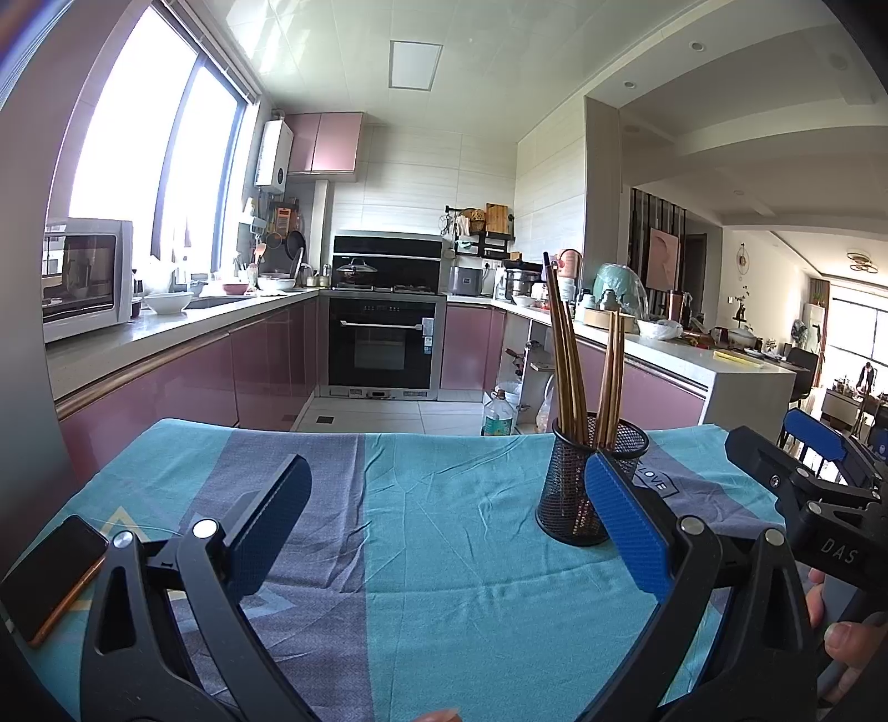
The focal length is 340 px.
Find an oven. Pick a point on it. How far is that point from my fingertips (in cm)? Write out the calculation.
Where the fingertips would meet: pixel (447, 447), depth ~ 13.1 cm
Oven: pixel (383, 344), depth ~ 247.4 cm
Ahead = object depth - fingertip depth = 247.4 - 13.1 = 234.3 cm
Right of the fingertips ~ -46.7 cm
Down from the fingertips ~ -13.7 cm
Total distance = sqrt(ahead**2 + right**2 + down**2) = sqrt(234.3**2 + (-46.7)**2 + (-13.7)**2) = 239.3 cm
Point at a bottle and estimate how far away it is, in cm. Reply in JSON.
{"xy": [498, 410], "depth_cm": 192.1}
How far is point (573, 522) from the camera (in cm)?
26.1
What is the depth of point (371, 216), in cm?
277.0
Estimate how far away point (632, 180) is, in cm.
284.5
